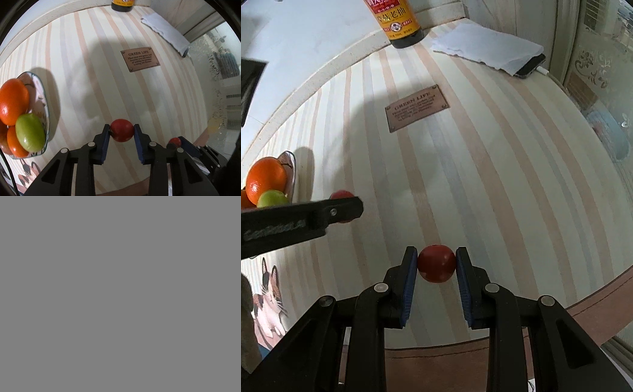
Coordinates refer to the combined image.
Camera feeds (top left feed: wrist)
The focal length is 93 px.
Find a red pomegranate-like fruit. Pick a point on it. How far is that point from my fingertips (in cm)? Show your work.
Where the fingertips would meet: at (121, 126), depth ≈ 13.1 cm
Red pomegranate-like fruit: at (122, 130), depth ≈ 10.8 cm
Forward = object depth − fingertip depth = 10.8 − 13.1 = -2.3 cm
Right of the fingertips ≈ 0.1 cm
Down from the fingertips ≈ 0.0 cm
Total distance = √(forward² + right² + down²) = √((-2.3)² + 0.1² + 0.0²) = 2.3 cm
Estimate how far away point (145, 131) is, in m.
0.159
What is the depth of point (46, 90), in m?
0.131
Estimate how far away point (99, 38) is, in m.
0.153
